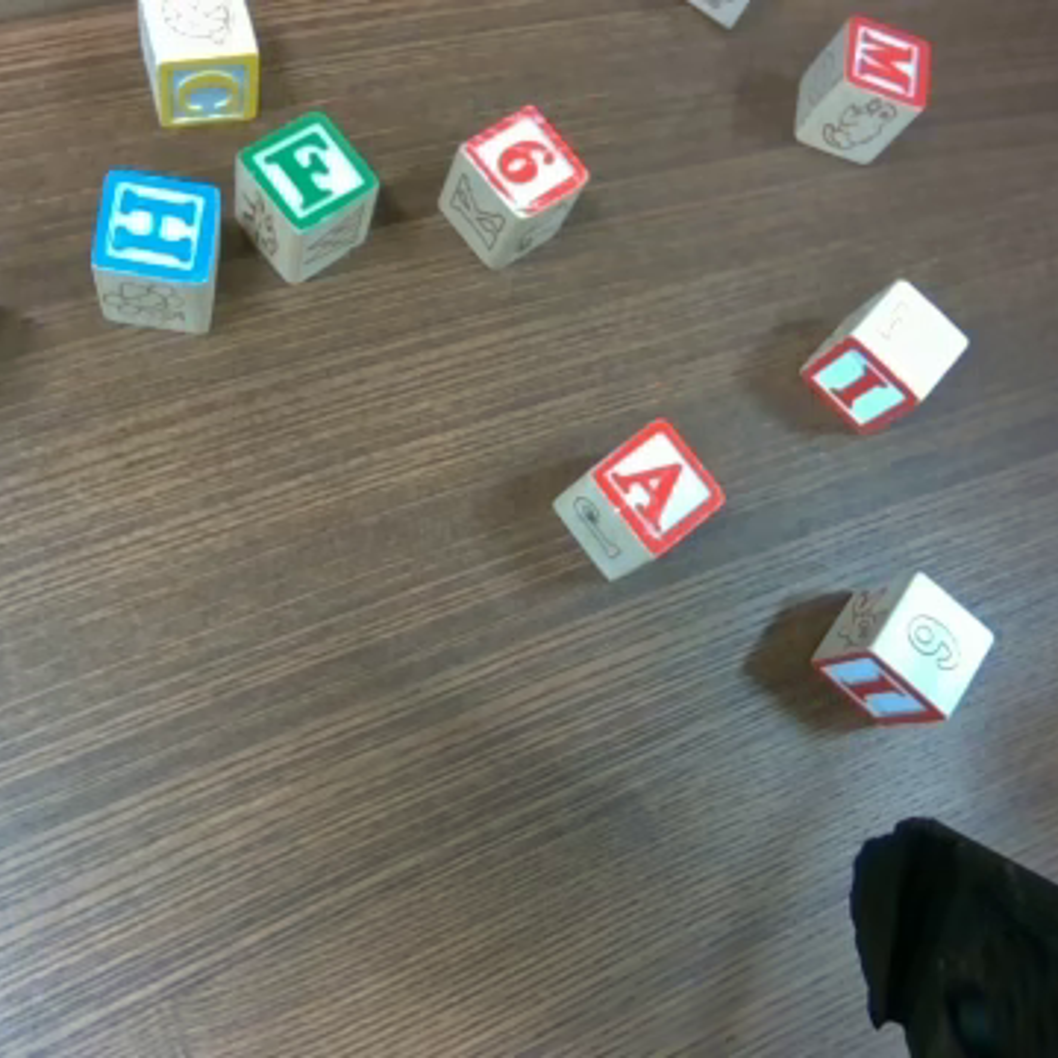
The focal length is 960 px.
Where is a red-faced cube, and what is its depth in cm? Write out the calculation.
Location: (515, 177)
Opposite edges: (457, 231), (564, 144)
Apparent size = √((564 - 457)² + (231 - 144)²) = 138 px
Actual size ≈ 4.0 cm
Distance = focal length × actual size / apparent size = 960 × 4.0 / 138 = 27.8 cm
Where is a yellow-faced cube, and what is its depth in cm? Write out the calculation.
Location: (195, 54)
Opposite edges: (148, 63), (257, 63)
Apparent size = 257 - 148 = 109 px
Actual size ≈ 3.0 cm
Distance = focal length × actual size / apparent size = 960 × 3.0 / 109 = 26.4 cm
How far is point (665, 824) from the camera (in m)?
0.263
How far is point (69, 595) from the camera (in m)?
0.248
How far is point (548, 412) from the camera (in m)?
0.289
